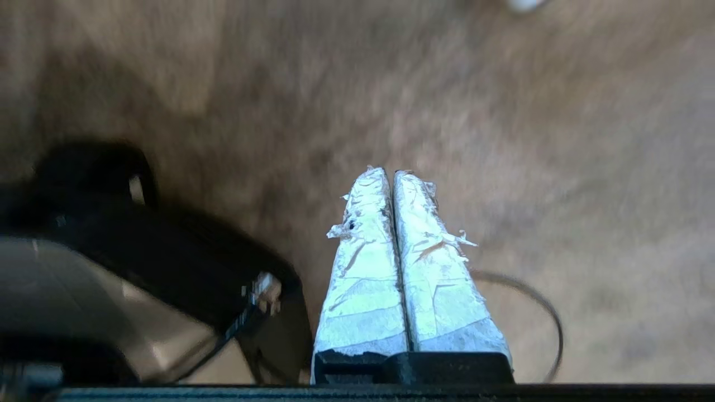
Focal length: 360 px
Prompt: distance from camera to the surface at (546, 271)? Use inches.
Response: Roughly 21.1 in

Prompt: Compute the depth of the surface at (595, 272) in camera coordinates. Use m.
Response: Roughly 0.535 m

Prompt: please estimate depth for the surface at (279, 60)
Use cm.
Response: Roughly 41.3 cm

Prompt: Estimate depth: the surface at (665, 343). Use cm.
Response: Roughly 60.3 cm

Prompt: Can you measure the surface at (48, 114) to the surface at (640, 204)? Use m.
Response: Roughly 0.786 m

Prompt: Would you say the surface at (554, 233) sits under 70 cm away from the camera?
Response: Yep

